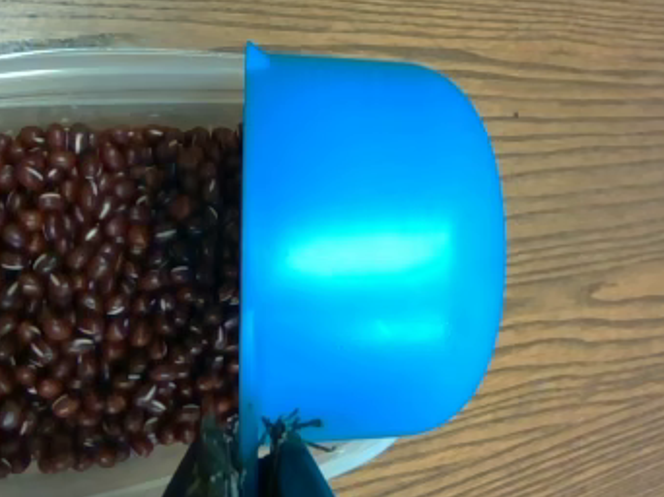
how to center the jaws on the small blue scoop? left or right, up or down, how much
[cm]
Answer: 1.8 right, 2.9 up
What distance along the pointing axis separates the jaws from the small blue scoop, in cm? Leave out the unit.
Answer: 2.2
